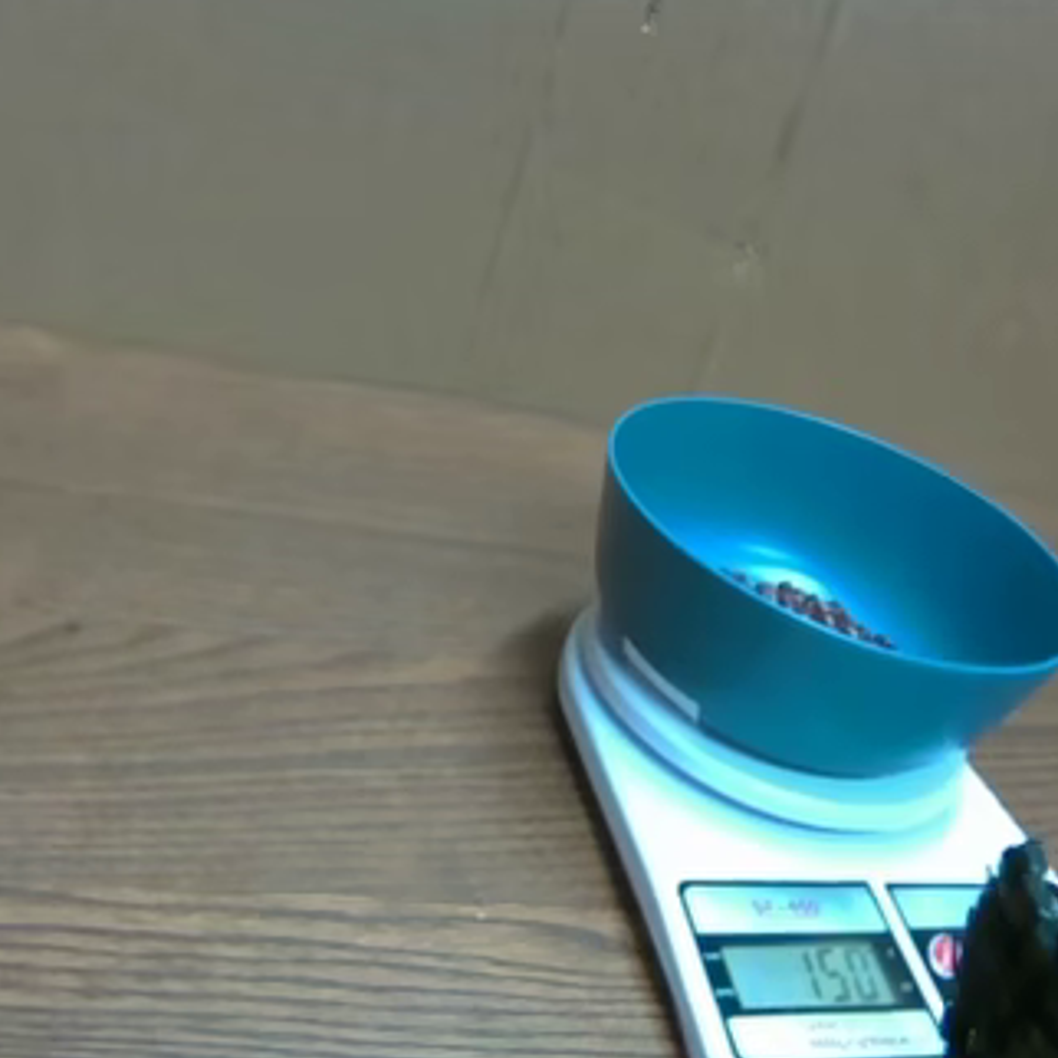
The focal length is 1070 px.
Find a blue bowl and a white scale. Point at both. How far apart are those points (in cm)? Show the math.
Blue bowl: pixel (750, 491), depth ≈ 44.1 cm
White scale: pixel (809, 885), depth ≈ 32.4 cm
Gap across the image ≈ 12.7 cm
Depth gap = 44.1 - 32.4 = 11.7 cm
Straight-line distance = √(gap across the image² + depth gap²) = √(12.7² + 11.7²) = 17.3 cm
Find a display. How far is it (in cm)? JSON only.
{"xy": [816, 974], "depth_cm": 30.2}
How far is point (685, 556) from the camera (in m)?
0.314
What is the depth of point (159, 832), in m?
0.307
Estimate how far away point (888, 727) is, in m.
0.312
